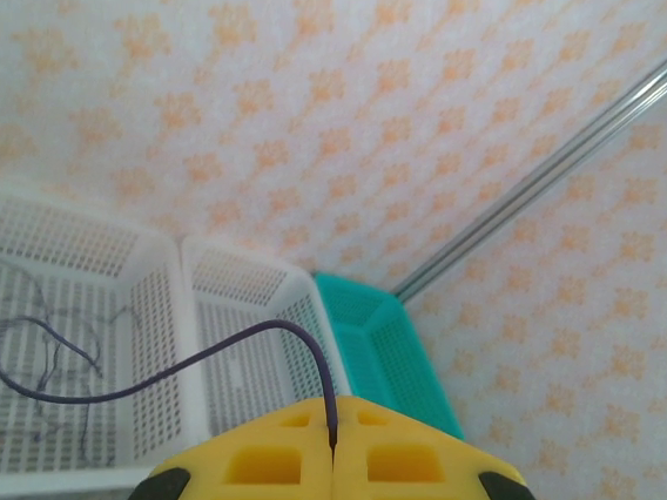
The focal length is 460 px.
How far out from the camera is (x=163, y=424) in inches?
20.49

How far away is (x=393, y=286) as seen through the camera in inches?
41.00

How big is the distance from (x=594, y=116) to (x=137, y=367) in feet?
2.753

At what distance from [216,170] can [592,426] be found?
2.311 feet

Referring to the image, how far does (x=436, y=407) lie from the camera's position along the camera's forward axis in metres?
0.878

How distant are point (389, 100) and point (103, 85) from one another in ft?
1.177

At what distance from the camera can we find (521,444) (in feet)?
2.646

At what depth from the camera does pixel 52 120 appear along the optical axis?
1.663 ft

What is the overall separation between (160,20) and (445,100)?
398mm

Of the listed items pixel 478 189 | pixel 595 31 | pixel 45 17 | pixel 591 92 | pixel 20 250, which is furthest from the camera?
pixel 478 189

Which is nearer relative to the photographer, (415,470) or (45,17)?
(415,470)

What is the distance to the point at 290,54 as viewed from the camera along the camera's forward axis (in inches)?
21.33

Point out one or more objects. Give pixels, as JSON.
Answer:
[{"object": "dark purplish-grey cable", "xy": [188, 363]}]

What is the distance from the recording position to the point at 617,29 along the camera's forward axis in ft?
2.212

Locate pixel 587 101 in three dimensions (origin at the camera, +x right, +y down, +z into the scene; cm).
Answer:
(42.5, -24.9, 77.2)

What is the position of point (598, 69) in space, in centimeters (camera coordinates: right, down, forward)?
(41.6, -28.3, 72.4)

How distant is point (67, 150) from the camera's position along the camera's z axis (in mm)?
541

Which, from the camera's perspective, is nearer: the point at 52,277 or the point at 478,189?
the point at 52,277
